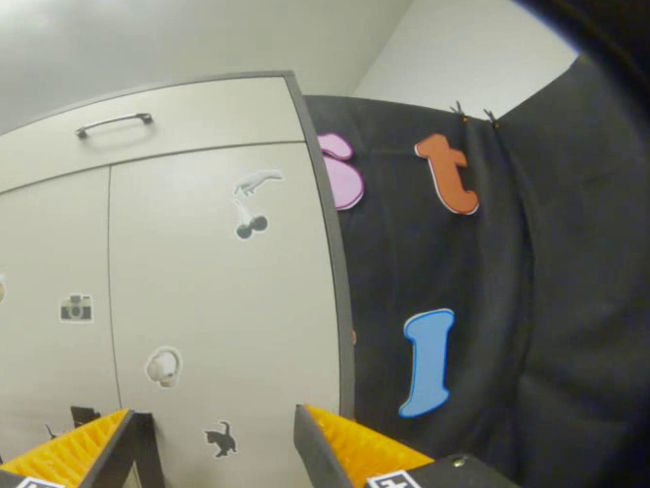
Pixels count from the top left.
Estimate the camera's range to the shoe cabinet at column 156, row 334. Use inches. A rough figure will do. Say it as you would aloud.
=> Twelve inches
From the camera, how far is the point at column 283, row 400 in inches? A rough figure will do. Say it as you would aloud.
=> Twelve inches
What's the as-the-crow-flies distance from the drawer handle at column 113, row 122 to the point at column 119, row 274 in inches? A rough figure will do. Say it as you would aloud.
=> Eleven inches
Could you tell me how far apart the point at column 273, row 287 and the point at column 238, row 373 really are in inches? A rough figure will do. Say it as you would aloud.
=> Five inches
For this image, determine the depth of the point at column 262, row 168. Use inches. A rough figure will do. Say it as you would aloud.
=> Fifteen inches
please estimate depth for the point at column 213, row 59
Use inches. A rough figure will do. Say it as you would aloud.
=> Sixty-eight inches
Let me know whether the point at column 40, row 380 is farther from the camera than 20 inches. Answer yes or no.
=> No
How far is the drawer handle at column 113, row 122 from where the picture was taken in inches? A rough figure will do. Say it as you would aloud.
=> Fourteen inches
